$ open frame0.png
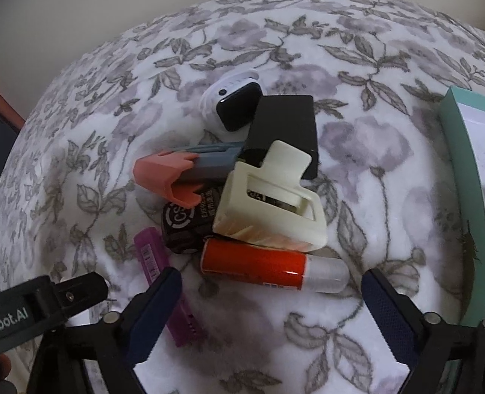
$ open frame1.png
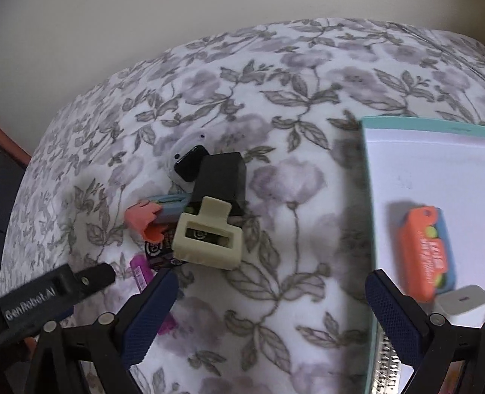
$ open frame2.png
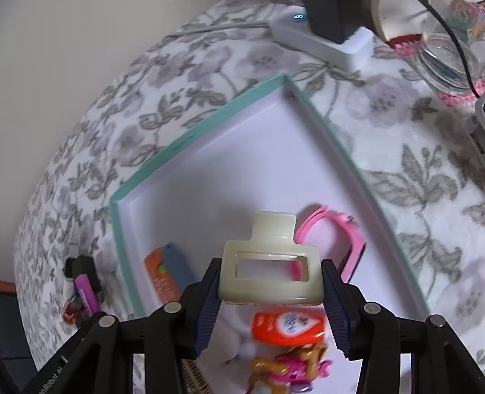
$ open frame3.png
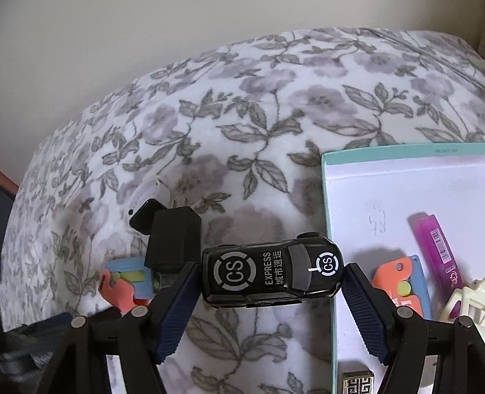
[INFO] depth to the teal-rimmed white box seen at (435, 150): 13.5 centimetres
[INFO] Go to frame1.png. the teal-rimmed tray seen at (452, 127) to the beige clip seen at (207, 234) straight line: 24.8 centimetres
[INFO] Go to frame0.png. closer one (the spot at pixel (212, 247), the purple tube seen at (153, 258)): the spot at pixel (212, 247)
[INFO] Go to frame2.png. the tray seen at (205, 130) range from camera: 21.0 centimetres
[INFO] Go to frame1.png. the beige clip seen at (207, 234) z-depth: 18.4 centimetres
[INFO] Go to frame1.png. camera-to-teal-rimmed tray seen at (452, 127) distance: 14.3 centimetres
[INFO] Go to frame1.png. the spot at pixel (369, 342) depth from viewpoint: 12.6 centimetres
